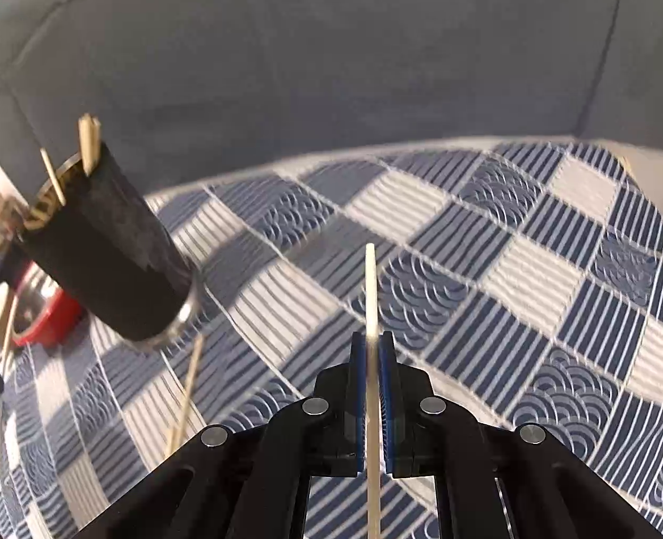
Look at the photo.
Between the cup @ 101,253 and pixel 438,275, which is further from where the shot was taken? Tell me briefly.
Pixel 438,275, I'd say.
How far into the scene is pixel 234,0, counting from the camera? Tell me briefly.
It's 8.3 inches away.
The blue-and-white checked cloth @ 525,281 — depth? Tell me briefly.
9.0 inches.
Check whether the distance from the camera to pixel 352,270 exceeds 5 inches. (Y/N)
Y
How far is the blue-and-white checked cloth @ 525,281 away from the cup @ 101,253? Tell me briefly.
Looks like 12.8 inches.
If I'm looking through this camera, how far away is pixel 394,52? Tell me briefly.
I'd estimate 10.0 inches.
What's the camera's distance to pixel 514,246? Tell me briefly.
9.8 inches from the camera.
